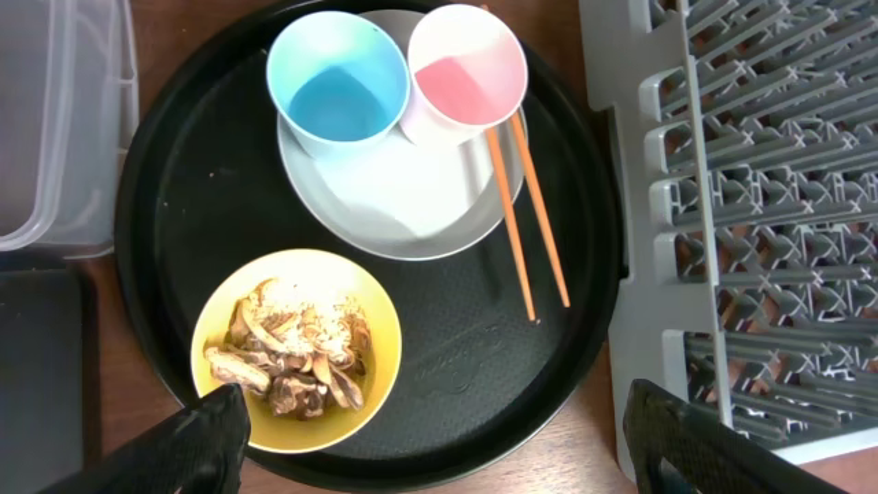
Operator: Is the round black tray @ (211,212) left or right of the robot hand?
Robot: Left
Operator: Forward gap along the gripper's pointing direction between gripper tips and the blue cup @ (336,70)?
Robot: 229mm
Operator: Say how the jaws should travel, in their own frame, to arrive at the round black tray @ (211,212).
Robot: Left: 155mm, then down: 39mm, then forward: 211mm
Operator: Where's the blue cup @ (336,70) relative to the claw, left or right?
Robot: Left
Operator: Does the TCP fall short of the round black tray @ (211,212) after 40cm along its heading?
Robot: No
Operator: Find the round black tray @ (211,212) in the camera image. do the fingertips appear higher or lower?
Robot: Lower
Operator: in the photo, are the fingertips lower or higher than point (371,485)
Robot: Higher
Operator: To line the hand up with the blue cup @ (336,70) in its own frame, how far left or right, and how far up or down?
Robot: Left: 65mm, then up: 50mm
